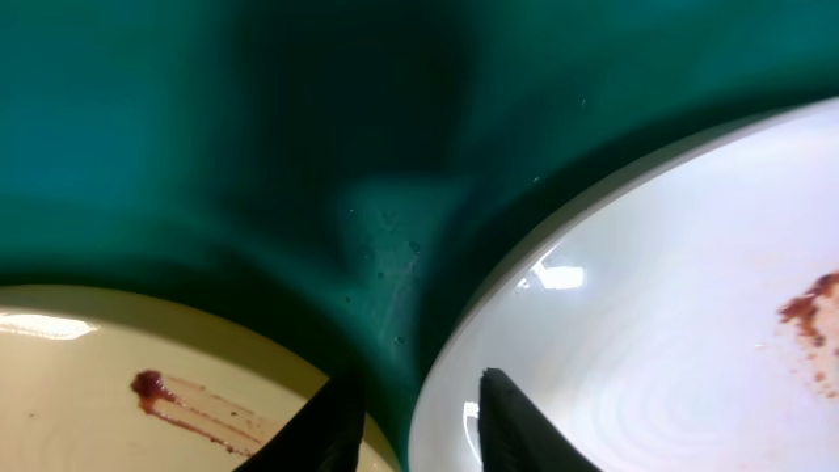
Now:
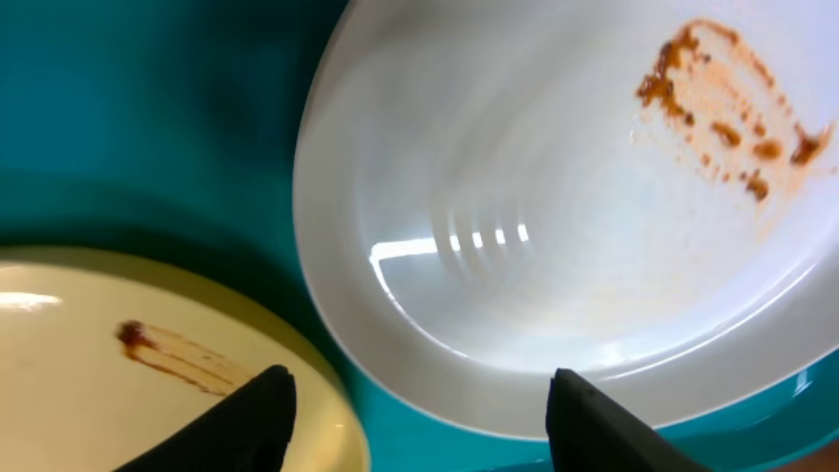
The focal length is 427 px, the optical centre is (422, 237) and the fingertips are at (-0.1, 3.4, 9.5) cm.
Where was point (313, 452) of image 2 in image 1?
out of view
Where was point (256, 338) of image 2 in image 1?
[294, 401]
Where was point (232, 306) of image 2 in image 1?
[264, 358]
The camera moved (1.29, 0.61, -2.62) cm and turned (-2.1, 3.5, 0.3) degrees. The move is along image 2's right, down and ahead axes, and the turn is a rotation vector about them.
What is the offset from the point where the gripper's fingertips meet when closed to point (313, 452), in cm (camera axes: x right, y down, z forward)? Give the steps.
Same point in image 1: out of view, so can't triangulate
Estimated depth ≈ 19.0 cm
Right of the camera = (x − centre x) × depth ÷ focal length = (313 − 422) × 19.0 ÷ 427 = -4.9 cm
Down from the camera = (y − centre y) × depth ÷ focal length = (452 − 237) × 19.0 ÷ 427 = 9.6 cm
From the fingertips = (right, down, depth) − fingertips = (-4.9, 9.6, 19.0) − (-0.1, 3.4, 9.5) = (-4.8, 6.2, 9.5) cm
Would closing now pinch that exact spot? no
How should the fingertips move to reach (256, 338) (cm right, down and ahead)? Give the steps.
Same point in image 1: (294, 401)
Lens distortion: small
With the camera's turn undone = (294, 401) rotated by (2.1, -3.5, -0.3) degrees = (268, 387)
Shift in y = 387 − 338 = 49 px
Pixels from centre = 387 − 237 = 150 px
Depth = (focal length × move down − pixels from centre × move ahead) ÷ shift = (427 × 0.61 − 150 × (-2.62)) ÷ 49 = (260.47 − (-393)) ÷ 49 = 653.47 ÷ 49 = 13.3 cm
Right of the camera = (x − centre x) × depth ÷ focal length = (256 − 422) × 13.3 ÷ 427 = -5.2 cm
Down from the camera = (y − centre y) × depth ÷ focal length = (338 − 237) × 13.3 ÷ 427 = 3.1 cm
From the fingertips = (right, down, depth) − fingertips = (-5.2, 3.1, 13.3) − (-0.1, 3.4, 9.5) = (-5.1, -0.3, 3.8) cm
Would closing now pinch that exact spot? no
